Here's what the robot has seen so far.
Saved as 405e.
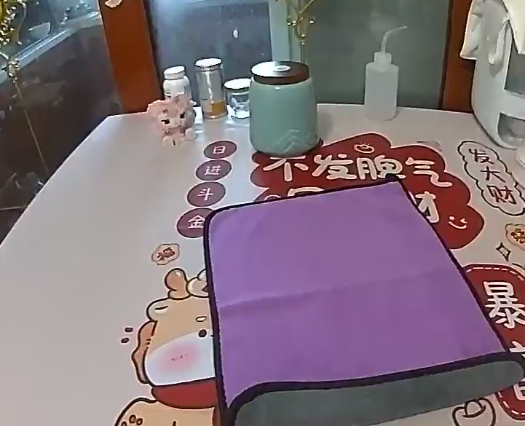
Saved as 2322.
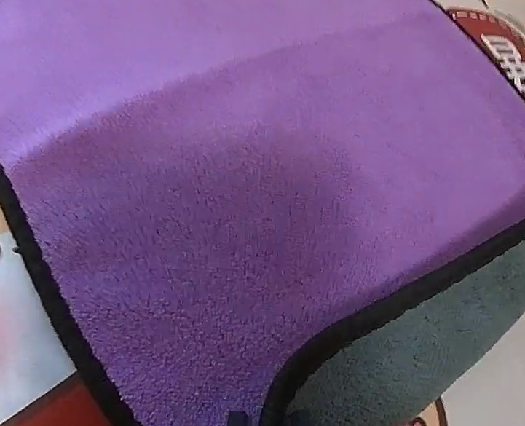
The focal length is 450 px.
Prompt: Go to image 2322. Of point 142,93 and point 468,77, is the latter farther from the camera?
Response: yes

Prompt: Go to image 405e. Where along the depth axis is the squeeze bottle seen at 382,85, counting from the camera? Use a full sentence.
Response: The squeeze bottle seen at 382,85 is at a depth of 79.0 centimetres.

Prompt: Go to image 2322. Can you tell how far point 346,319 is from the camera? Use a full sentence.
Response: Looking through the camera, point 346,319 is about 13.9 centimetres away.

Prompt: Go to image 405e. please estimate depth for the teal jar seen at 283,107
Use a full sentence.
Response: The teal jar seen at 283,107 sits 66.8 centimetres from the camera.

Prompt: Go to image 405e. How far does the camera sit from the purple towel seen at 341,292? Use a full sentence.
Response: The distance between the lens and the purple towel seen at 341,292 is 46.9 centimetres.

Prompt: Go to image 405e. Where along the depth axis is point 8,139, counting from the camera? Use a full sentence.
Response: The camera's distance to point 8,139 comes out to 108.3 centimetres.

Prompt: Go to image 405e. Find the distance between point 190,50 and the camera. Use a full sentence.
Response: Relative to the camera, point 190,50 sits at a depth of 89.4 centimetres.

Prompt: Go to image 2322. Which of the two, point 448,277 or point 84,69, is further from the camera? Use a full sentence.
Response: Given point 448,277 and point 84,69, the farther one from the lens is point 84,69.

